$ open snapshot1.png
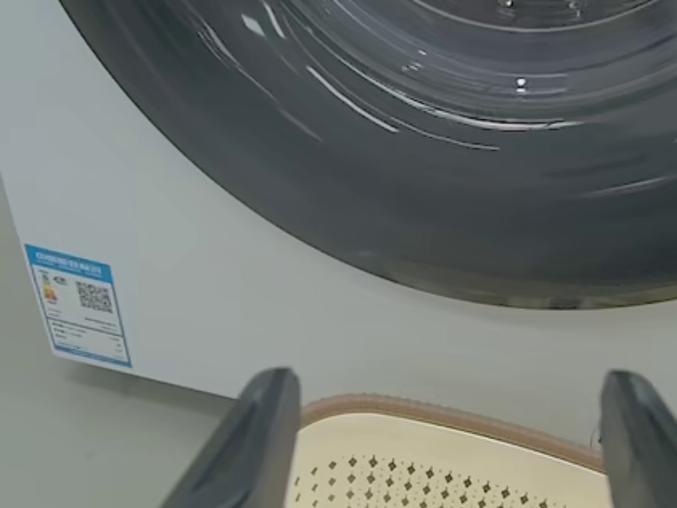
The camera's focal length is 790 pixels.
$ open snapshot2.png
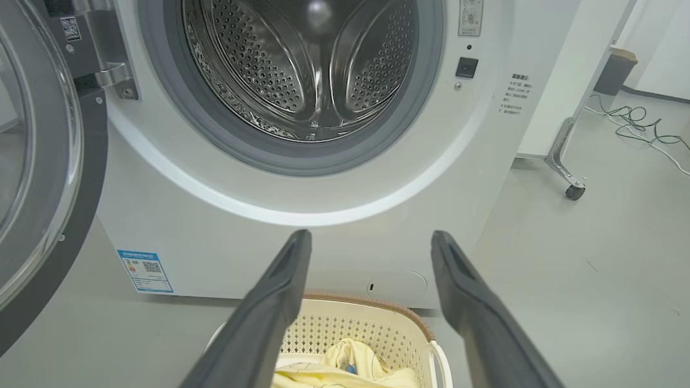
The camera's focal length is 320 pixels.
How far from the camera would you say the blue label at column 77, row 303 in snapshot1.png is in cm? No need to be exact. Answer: 60
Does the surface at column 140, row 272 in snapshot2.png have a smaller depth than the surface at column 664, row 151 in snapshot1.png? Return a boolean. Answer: False
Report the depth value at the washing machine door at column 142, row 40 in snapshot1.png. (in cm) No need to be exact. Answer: 41
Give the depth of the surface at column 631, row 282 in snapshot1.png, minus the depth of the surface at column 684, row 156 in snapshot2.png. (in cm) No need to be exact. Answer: -107
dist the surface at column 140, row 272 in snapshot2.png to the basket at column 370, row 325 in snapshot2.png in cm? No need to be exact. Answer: 39
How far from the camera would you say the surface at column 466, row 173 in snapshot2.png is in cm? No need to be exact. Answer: 42
